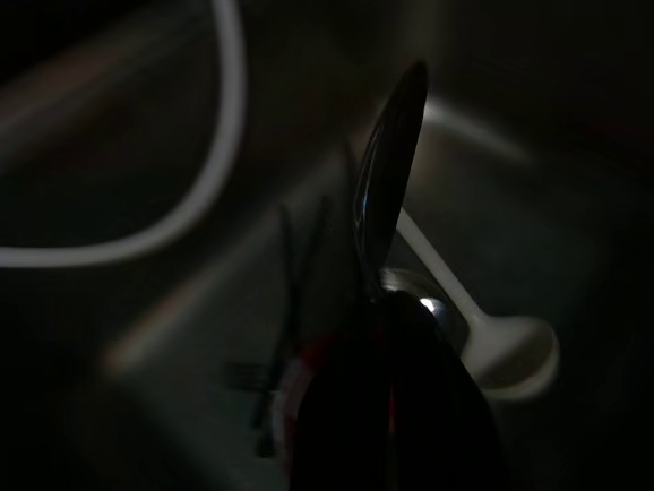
Input: Depth estimate for the spot at pixel (242, 458), please.
Output: 324 millimetres
Input: Can you tell how far the spot at pixel (97, 72) is from the camera?
Output: 260 millimetres
Input: Determine whether the spot at pixel (509, 164) or the spot at pixel (247, 367) is closer to the camera.
Output: the spot at pixel (247, 367)
Input: Please report the distance between the lens and the spot at pixel (181, 356).
Output: 356 millimetres
Input: what is distance of the spot at pixel (579, 277) to the camera
Output: 373 millimetres
